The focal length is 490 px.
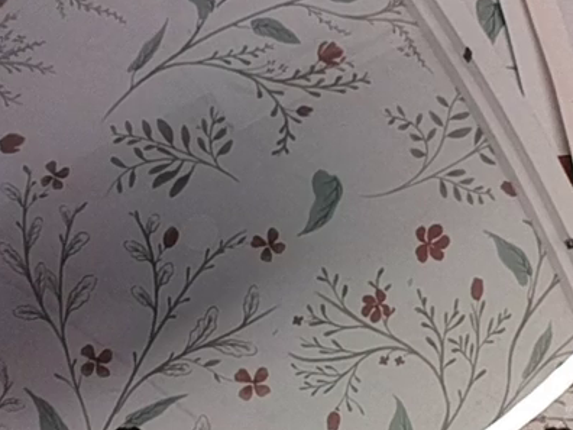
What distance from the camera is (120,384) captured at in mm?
179

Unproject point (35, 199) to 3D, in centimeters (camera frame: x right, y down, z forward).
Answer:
(-10.3, -0.6, 18.6)

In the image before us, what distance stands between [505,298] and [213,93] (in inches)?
6.09

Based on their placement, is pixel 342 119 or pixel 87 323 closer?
pixel 87 323

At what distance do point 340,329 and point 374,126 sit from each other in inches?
3.38

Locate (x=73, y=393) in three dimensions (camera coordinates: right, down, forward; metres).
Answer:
(-0.086, 0.070, 0.176)

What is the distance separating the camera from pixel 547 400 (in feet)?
0.643

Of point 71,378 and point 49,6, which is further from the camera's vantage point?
point 49,6

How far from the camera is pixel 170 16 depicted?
0.204m

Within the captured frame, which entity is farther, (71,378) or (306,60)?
(306,60)

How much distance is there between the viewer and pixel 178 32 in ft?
0.665

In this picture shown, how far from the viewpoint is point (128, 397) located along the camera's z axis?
178 mm

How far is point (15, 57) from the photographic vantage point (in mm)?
193

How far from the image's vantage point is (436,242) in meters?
0.201

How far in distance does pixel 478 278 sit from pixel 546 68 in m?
0.116

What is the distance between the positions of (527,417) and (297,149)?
159 mm

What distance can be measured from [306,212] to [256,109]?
47 mm

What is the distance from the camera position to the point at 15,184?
18.5cm

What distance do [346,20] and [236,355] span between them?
15.2cm

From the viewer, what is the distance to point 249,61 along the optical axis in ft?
0.670

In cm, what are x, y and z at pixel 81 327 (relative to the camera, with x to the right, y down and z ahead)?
(-8.1, 4.4, 18.0)
